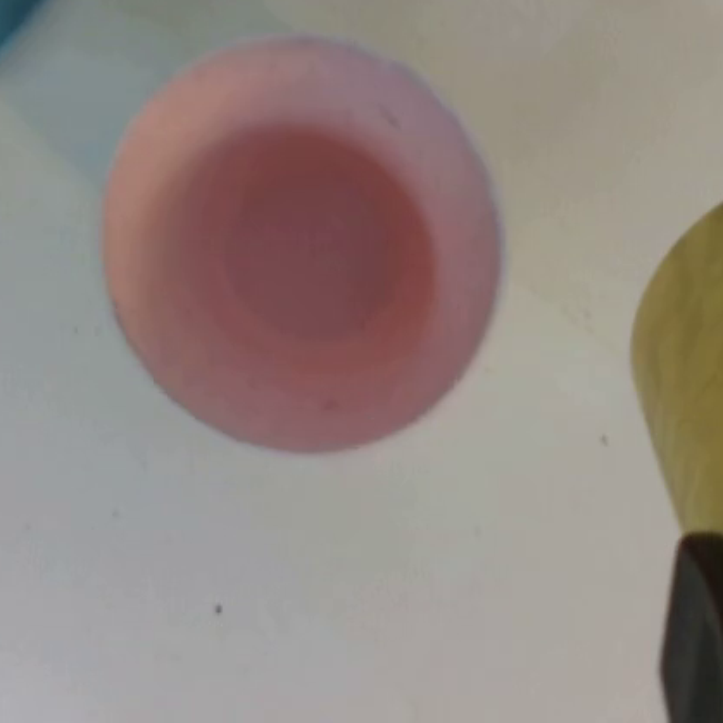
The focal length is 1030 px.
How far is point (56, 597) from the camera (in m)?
0.288
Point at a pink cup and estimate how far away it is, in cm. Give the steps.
Location: (245, 178)
Edge pixels: (301, 38), (301, 451)
Apparent span = 451 − 38 = 413 px
Real span ≈ 8.2 cm
Distance from the camera = focal length × real span ÷ apparent span = 1030 × 8.2 ÷ 413 = 20.5 cm
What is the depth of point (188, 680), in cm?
29.0
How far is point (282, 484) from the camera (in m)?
0.288
